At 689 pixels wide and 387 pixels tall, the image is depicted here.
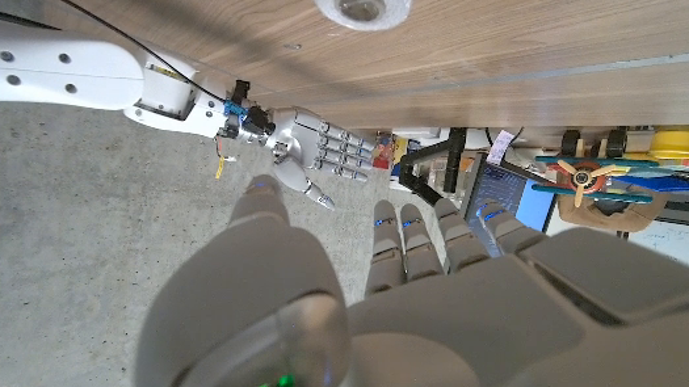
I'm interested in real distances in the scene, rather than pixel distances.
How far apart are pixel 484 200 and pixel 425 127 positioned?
0.835 ft

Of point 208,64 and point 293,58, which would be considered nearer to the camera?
point 293,58

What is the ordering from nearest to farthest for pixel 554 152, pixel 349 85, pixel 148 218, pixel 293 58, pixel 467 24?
pixel 467 24
pixel 293 58
pixel 349 85
pixel 148 218
pixel 554 152

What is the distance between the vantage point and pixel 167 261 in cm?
85.1

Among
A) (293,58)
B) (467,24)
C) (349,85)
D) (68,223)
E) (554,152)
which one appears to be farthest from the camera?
(554,152)

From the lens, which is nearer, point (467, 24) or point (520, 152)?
point (467, 24)

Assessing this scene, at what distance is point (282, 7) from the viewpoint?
35.9cm

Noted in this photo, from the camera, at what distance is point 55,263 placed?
70.2cm

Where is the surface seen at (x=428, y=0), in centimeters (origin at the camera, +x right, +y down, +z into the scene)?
(8.4, -17.6, 29.1)

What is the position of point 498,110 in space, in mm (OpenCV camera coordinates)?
(304, -150, 564)

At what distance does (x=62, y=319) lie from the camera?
0.714m

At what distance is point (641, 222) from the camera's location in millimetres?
1403

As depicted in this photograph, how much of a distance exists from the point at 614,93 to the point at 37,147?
108.4 cm

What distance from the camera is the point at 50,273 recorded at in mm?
697

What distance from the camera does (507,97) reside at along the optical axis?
48.8 cm

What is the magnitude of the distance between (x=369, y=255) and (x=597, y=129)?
98.5 centimetres

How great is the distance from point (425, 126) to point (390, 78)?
0.324 meters

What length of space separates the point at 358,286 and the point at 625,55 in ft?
4.086

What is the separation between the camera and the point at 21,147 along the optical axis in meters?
0.657

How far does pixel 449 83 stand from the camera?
0.476m

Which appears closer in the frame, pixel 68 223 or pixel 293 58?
pixel 293 58

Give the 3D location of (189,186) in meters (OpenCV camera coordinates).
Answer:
(-0.448, -0.016, 0.871)

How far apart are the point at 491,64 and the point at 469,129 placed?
438 mm
